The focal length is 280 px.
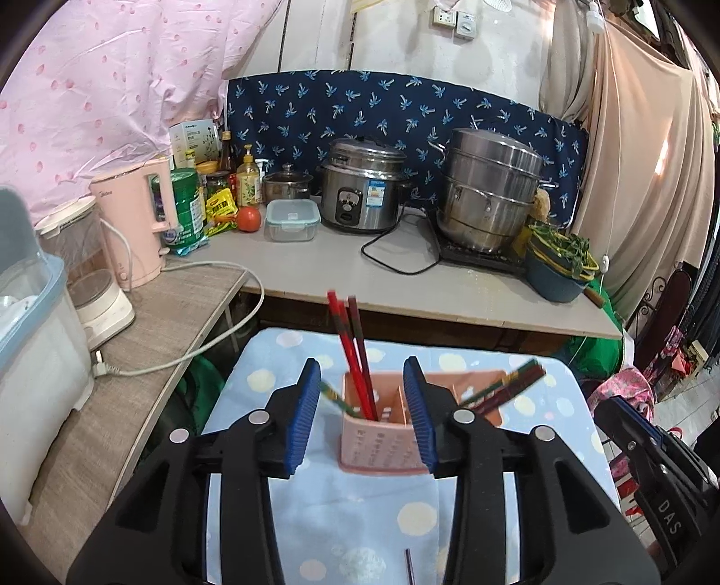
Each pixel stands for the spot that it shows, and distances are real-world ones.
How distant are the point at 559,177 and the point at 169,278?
49.61 inches

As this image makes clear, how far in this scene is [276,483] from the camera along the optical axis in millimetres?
275

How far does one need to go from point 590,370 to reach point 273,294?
3.537 feet

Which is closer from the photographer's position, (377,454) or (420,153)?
(377,454)

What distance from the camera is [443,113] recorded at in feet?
2.606

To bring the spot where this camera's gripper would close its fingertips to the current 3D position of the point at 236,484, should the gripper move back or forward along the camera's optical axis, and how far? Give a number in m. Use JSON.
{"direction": "back", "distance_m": 0.081}

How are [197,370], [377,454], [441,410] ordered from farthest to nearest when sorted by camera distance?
[197,370]
[377,454]
[441,410]

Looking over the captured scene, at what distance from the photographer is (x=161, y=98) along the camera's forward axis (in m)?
0.498

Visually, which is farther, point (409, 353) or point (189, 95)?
point (189, 95)

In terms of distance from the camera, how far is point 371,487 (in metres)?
0.286

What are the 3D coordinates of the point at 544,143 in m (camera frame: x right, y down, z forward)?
(0.706, -0.571, 0.777)

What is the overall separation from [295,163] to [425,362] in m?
0.897

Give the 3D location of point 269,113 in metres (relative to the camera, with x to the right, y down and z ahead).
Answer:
(-0.346, -0.673, 0.848)

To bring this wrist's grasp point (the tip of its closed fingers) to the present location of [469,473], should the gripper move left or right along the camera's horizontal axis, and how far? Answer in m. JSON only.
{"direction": "right", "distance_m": 0.028}

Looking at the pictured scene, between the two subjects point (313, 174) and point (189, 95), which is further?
point (313, 174)

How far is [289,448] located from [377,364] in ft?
1.331

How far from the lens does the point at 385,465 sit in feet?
0.947

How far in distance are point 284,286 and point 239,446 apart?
1.679 feet

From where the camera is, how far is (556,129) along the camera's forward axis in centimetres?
72.4

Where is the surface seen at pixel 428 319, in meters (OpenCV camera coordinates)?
(0.156, 0.065, 0.633)

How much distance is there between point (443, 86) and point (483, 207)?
1.688 ft

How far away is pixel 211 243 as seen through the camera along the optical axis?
26.49 inches

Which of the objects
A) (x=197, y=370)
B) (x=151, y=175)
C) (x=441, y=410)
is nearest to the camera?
(x=441, y=410)

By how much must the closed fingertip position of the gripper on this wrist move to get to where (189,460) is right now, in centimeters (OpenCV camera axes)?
(-4.8, 1.2, -7.5)

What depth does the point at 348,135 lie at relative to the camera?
883 mm

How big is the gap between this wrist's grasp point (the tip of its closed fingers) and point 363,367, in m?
0.137

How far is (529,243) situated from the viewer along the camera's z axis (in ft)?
2.256
